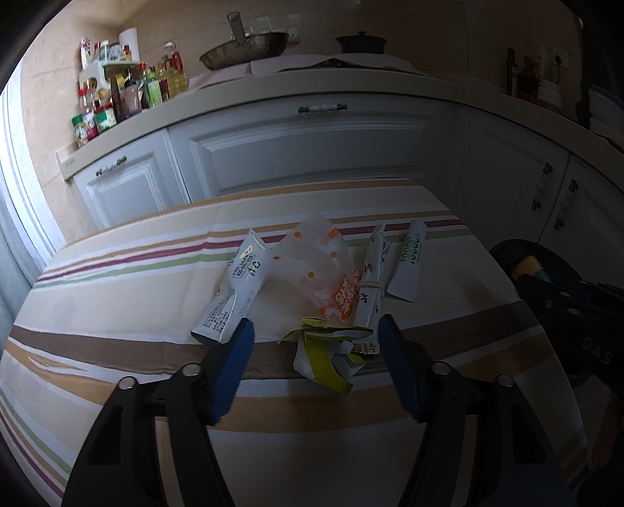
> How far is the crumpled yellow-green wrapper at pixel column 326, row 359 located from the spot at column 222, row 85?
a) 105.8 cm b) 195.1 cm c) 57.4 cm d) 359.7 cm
c)
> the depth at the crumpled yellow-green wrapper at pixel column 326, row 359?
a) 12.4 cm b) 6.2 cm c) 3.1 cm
a)
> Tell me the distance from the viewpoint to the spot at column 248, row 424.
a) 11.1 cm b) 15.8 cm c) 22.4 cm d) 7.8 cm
a)
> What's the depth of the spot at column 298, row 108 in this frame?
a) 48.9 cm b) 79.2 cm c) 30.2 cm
a)
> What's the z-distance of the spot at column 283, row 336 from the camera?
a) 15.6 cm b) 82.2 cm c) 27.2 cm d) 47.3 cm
a)
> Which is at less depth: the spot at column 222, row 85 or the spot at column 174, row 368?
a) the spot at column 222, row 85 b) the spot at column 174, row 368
b)
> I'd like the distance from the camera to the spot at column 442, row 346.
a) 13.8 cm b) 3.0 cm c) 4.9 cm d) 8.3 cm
a)
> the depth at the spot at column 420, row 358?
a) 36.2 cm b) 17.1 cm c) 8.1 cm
c)
